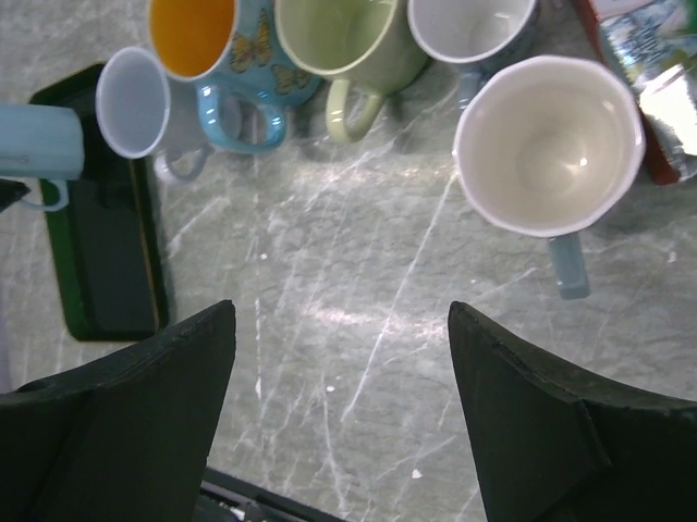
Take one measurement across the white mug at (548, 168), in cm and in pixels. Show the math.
Physical size ≈ 7.9 cm
Edges: (457, 132), (620, 196)
Size in the image = √((620 − 457)² + (196 − 132)²) = 175 px
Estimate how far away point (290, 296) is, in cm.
41.0
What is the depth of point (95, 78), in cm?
49.1
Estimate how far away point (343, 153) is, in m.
0.367
